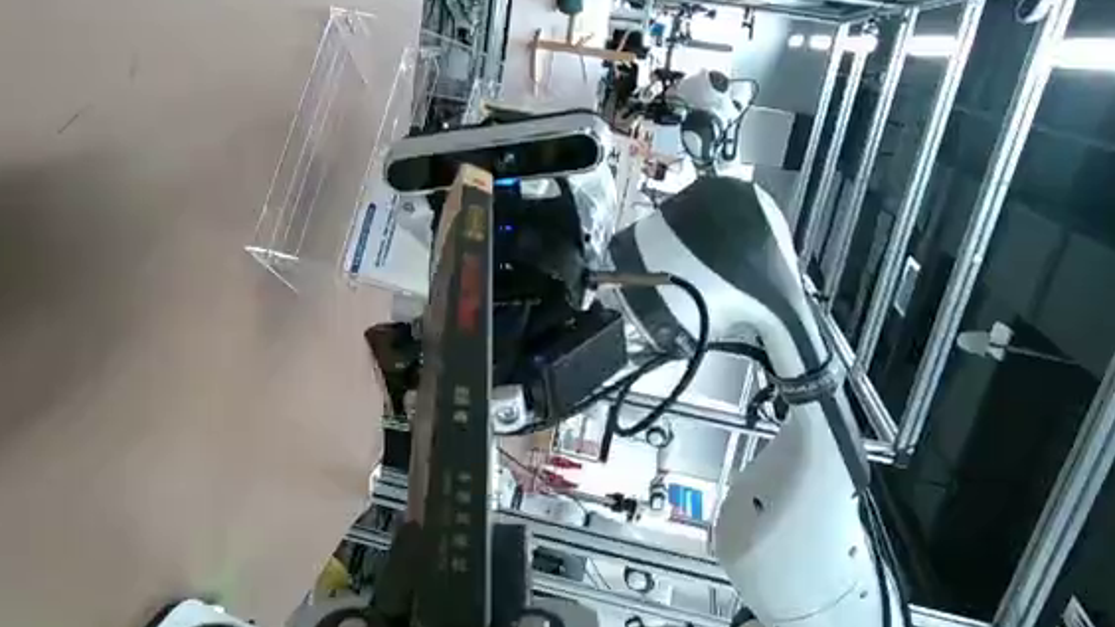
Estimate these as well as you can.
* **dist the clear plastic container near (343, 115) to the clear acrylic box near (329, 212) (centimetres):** 12.8
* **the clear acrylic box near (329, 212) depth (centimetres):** 102.4
